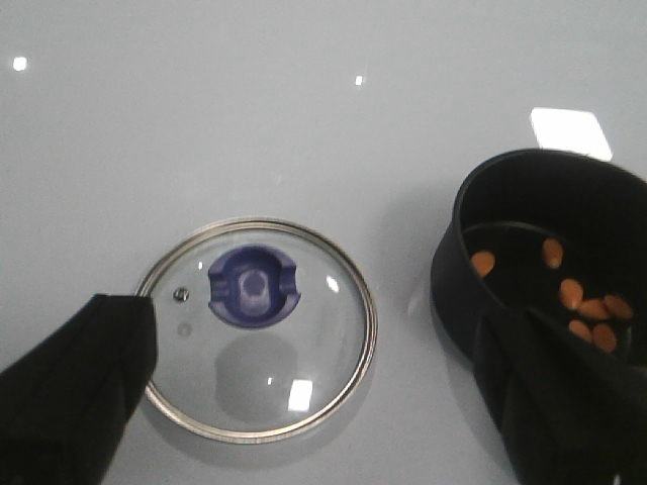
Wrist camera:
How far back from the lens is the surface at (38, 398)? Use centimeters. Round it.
7 cm

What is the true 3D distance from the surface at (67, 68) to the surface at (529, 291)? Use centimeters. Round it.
47 cm

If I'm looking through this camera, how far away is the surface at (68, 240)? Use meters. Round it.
0.38 m

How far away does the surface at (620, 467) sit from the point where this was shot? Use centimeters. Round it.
6 cm

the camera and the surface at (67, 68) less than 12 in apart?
no

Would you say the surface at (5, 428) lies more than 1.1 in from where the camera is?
yes

